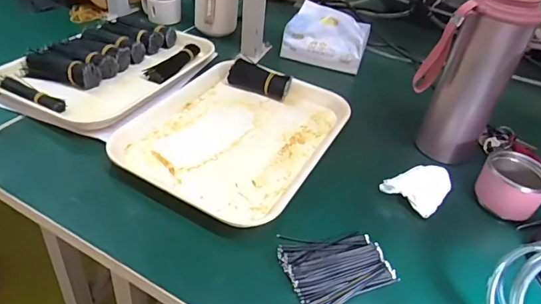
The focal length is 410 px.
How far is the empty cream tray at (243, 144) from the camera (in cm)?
56.2
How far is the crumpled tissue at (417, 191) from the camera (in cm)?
50.0
